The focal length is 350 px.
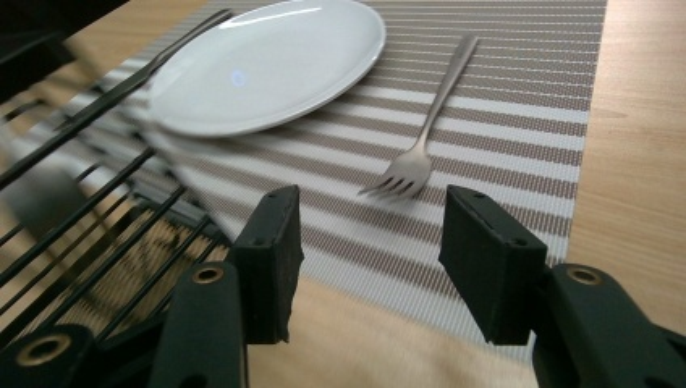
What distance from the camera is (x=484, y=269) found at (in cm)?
7.9

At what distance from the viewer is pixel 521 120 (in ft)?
0.675

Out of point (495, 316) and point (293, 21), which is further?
point (293, 21)

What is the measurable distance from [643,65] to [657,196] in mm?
105

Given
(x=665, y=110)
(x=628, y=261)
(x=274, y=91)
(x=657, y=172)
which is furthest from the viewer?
(x=274, y=91)

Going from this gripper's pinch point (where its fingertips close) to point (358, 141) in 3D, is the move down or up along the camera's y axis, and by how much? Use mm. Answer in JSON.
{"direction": "up", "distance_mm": 40}

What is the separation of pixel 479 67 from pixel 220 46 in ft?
0.795

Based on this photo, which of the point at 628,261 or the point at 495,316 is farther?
the point at 628,261

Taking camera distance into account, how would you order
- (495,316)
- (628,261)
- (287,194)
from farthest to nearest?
(628,261) → (287,194) → (495,316)

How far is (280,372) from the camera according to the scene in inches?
5.70

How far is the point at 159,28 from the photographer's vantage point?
1.455ft

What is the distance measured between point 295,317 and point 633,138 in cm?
19.3

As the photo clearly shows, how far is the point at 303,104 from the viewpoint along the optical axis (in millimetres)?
235

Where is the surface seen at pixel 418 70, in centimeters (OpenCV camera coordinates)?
(5.6, -9.2, 26.1)

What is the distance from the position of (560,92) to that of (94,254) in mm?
301

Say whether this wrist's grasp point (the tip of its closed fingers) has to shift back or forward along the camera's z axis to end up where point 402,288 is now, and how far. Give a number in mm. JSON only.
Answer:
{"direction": "forward", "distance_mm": 44}

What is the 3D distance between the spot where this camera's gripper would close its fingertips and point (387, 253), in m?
0.062

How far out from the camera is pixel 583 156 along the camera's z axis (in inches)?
7.11

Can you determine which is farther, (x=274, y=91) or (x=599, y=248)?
(x=274, y=91)

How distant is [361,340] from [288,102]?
180 mm

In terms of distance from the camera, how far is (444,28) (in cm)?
29.2

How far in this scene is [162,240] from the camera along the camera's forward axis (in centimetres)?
20.6

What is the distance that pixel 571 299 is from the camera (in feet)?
0.198

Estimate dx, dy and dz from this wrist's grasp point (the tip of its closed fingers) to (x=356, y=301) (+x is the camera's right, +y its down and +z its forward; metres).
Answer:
(-0.002, 0.042, 0.045)

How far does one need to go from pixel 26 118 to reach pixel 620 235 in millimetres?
493

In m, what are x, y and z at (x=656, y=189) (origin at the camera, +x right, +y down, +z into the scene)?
(0.144, -0.002, 0.160)

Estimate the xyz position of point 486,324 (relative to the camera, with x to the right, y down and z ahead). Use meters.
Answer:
(0.032, 0.029, 0.078)
